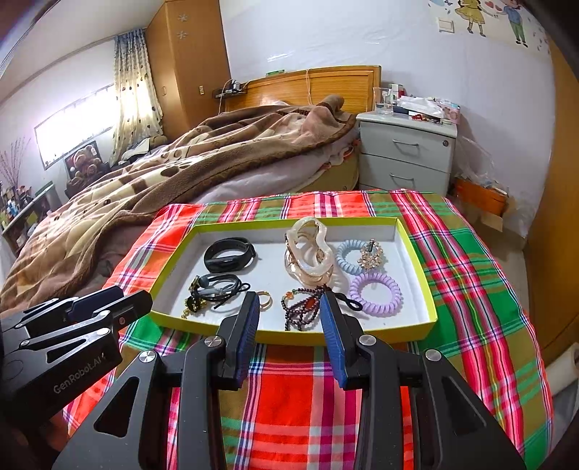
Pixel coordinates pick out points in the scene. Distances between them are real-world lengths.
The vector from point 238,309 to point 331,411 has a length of 13 centimetres.
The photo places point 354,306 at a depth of 20 centimetres.
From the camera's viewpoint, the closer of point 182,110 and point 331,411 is point 331,411.
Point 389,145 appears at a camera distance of 74 centimetres.
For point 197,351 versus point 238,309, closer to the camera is point 197,351.
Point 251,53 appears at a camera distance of 140 centimetres.
